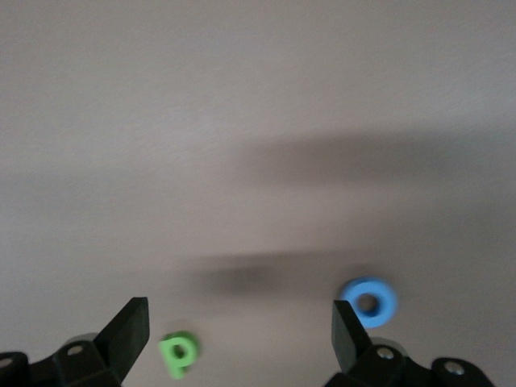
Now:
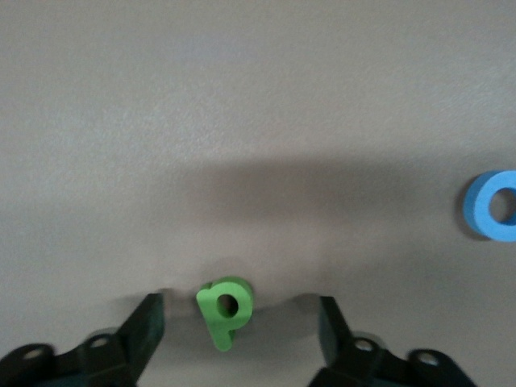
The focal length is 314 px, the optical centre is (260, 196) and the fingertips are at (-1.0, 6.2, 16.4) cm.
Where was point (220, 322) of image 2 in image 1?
[175, 361]
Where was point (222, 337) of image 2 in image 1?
[176, 371]
